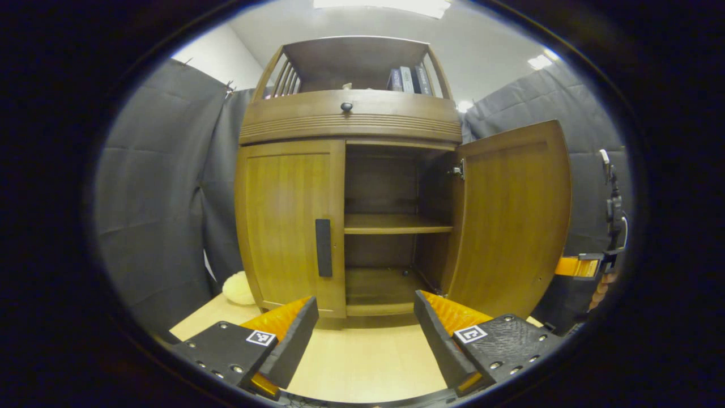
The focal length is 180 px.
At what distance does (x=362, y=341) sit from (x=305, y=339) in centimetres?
32.7

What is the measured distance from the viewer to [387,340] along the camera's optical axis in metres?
0.305

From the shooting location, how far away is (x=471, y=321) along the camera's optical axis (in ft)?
0.257

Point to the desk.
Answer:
(367, 362)

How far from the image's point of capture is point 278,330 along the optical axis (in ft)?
0.262

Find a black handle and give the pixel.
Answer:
(323, 247)

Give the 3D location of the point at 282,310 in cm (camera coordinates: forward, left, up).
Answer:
(10.6, 6.0, -8.9)

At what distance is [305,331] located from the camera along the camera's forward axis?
0.098m

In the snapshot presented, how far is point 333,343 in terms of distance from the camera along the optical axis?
0.306 metres

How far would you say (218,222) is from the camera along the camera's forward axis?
0.794 meters

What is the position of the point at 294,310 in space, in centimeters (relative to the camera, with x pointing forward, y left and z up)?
(11.0, 5.2, -9.0)

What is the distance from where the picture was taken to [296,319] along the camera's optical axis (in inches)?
3.83

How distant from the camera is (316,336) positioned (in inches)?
12.90
